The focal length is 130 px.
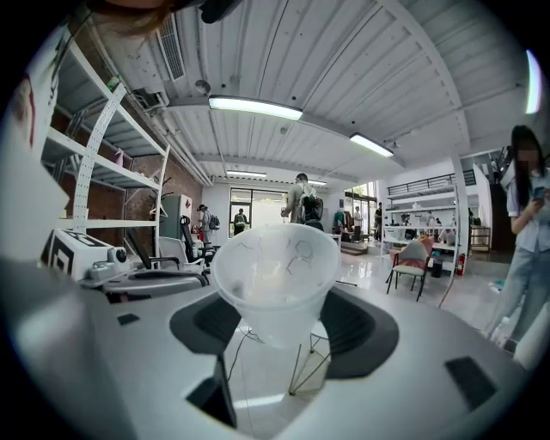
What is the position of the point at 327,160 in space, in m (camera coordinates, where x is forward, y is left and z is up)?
(3.476, -1.449, 1.696)

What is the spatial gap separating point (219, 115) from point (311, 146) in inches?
83.53

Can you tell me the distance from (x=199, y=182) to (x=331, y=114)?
474.8 cm

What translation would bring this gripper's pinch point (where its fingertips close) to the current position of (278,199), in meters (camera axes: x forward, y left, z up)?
(5.119, 0.002, 0.803)

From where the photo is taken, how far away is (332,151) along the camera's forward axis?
3004 mm

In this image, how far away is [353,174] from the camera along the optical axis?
14.142ft

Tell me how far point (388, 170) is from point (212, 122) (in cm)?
510.3

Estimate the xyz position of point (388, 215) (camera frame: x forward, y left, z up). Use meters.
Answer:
(3.211, -3.287, 0.089)

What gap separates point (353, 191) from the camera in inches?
205.07

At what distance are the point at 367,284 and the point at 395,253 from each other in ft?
2.577

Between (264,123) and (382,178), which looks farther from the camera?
(382,178)

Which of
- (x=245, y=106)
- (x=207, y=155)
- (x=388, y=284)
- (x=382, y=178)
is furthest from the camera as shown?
(x=382, y=178)

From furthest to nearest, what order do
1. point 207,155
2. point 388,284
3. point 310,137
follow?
1. point 207,155
2. point 310,137
3. point 388,284

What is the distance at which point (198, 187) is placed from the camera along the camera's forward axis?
4.305 metres

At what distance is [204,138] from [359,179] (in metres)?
5.277

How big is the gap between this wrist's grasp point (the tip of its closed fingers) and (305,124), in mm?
2415

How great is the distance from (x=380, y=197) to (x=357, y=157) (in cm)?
341.8

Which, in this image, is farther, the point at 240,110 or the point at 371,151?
the point at 371,151

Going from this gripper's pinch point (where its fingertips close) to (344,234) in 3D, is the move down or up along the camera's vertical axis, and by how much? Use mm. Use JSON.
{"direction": "down", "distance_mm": 660}

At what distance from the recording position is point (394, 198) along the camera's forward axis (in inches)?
118.94

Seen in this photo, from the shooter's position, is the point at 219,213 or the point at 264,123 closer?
the point at 264,123

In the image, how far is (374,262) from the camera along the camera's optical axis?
3099mm

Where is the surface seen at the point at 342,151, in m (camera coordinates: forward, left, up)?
(2.933, -1.653, 1.717)

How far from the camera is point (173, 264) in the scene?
4.401 feet

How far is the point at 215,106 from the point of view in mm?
1277

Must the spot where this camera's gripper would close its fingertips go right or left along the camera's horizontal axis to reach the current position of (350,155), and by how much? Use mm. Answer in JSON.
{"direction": "right", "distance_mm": 1975}

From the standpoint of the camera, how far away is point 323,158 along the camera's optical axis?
340.2 cm
